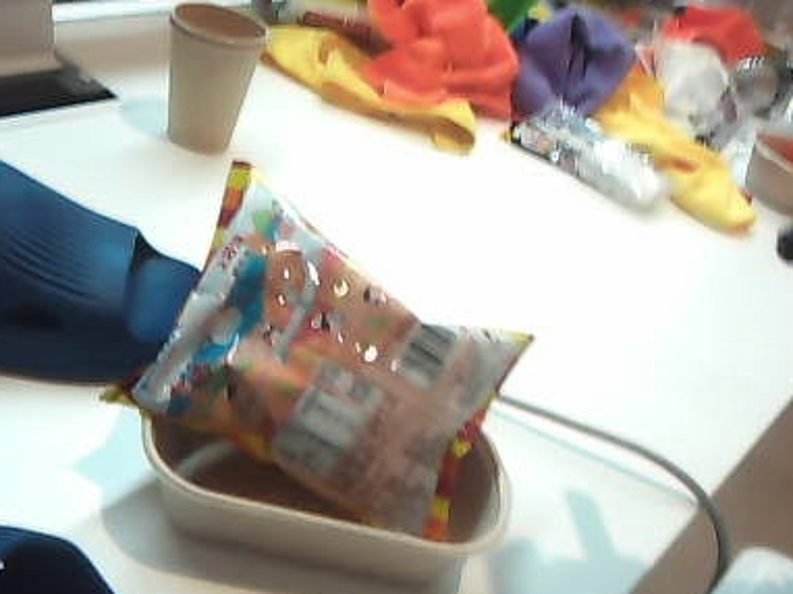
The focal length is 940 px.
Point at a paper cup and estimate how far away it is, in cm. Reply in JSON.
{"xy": [212, 71], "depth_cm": 73.1}
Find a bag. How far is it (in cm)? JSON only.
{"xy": [335, 370], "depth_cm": 44.8}
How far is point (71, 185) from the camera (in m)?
0.685
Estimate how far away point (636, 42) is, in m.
1.139
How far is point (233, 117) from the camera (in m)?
0.774
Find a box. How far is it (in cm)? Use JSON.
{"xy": [322, 536], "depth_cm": 44.3}
